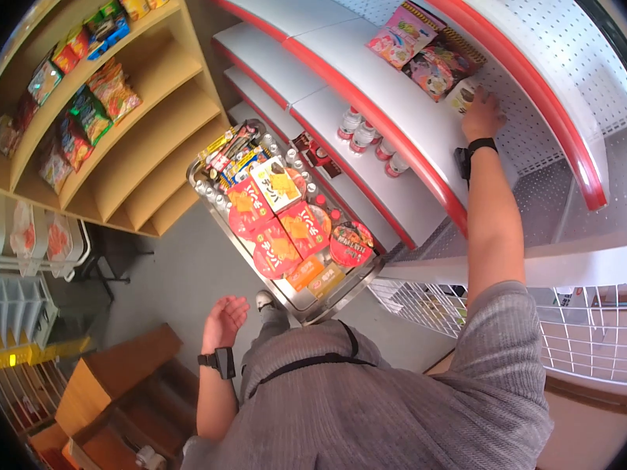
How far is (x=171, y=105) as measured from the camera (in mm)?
890

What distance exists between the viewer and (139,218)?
1.15m

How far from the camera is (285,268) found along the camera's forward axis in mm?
681

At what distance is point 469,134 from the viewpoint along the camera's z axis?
0.40 metres

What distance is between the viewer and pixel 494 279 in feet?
0.78

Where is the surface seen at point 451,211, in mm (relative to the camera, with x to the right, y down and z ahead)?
(293, -50, 452)

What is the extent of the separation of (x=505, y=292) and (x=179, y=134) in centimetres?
128.2

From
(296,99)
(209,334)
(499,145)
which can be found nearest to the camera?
(209,334)

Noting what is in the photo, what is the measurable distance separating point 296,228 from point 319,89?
51.4 centimetres

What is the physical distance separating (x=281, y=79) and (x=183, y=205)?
1.14 metres

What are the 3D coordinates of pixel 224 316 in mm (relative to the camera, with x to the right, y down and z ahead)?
(-215, 197, 533)

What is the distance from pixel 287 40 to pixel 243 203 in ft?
1.59

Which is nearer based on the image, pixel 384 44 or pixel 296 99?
pixel 384 44

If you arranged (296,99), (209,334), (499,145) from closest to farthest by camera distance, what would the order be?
(209,334) < (499,145) < (296,99)

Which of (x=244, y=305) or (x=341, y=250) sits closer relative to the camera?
(x=244, y=305)

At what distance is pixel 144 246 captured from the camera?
144.5 cm

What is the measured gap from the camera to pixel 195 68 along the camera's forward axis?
2.155 feet

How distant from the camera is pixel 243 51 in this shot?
78.0 cm

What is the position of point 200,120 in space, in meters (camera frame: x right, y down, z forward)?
(-0.556, -0.555, 0.986)

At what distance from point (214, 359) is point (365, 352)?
320mm

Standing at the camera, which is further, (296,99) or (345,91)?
(296,99)

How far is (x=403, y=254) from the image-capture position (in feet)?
3.78

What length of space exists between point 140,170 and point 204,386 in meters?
1.04
